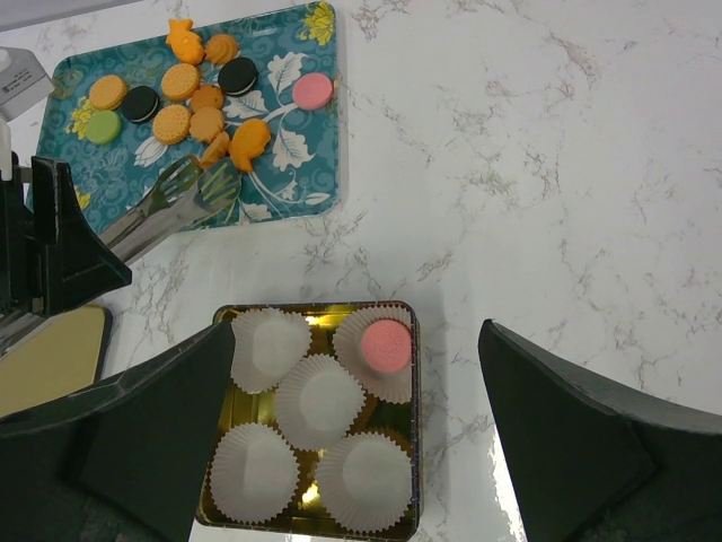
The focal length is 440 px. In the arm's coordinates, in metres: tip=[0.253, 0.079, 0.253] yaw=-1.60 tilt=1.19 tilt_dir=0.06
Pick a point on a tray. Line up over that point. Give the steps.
Tray: pixel (291, 183)
Where the gripper would land: (417, 379)
Gap right in the image: about -0.121 m
Gap up in the image: about 0.201 m
Image right, in the arm's axes = (cos(yaw), sin(yaw)) = (cos(-1.60), sin(-1.60)) = (-0.029, -1.000)
Image up, in the arm's axes = (-sin(yaw), cos(yaw)) = (1.000, -0.029)
Move = gap right * image right + gap up * image up = -0.121 * (-0.029, -1.000) + 0.201 * (1.000, -0.029) = (0.205, 0.115) m
Goal = tip + move = (0.253, 0.079) + (0.205, 0.115) = (0.458, 0.194) m
Distance to move = sqrt(0.205^2 + 0.115^2) = 0.235 m
Lined up before moving (within 0.02 m)? 0.235 >= 0.02, so no
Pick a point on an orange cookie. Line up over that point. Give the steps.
Orange cookie: pixel (172, 123)
Where the gripper would land: (417, 379)
Gap right in the image: about -0.260 m
Gap up in the image: about 0.287 m
Image right, in the arm's axes = (cos(yaw), sin(yaw)) = (cos(-1.60), sin(-1.60)) = (-0.029, -1.000)
Image up, in the arm's axes = (-sin(yaw), cos(yaw)) = (1.000, -0.029)
Move = gap right * image right + gap up * image up = -0.260 * (-0.029, -1.000) + 0.287 * (1.000, -0.029) = (0.295, 0.252) m
Goal = tip + move = (0.253, 0.079) + (0.295, 0.252) = (0.548, 0.331) m
Distance to move = sqrt(0.295^2 + 0.252^2) = 0.388 m
Lined up before moving (within 0.02 m)? 0.388 >= 0.02, so no
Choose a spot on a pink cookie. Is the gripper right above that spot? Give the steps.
Pink cookie: pixel (314, 87)
Where the gripper would land: (417, 379)
Gap right in the image: about -0.096 m
Gap up in the image: about 0.307 m
Image right, in the arm's axes = (cos(yaw), sin(yaw)) = (cos(-1.60), sin(-1.60)) = (-0.029, -1.000)
Image up, in the arm's axes = (-sin(yaw), cos(yaw)) = (1.000, -0.029)
Move = gap right * image right + gap up * image up = -0.096 * (-0.029, -1.000) + 0.307 * (1.000, -0.029) = (0.310, 0.087) m
Goal = tip + move = (0.253, 0.079) + (0.310, 0.087) = (0.563, 0.166) m
Distance to move = sqrt(0.310^2 + 0.087^2) = 0.322 m
Lined up (within 0.02 m)? 0.322 >= 0.02, so no
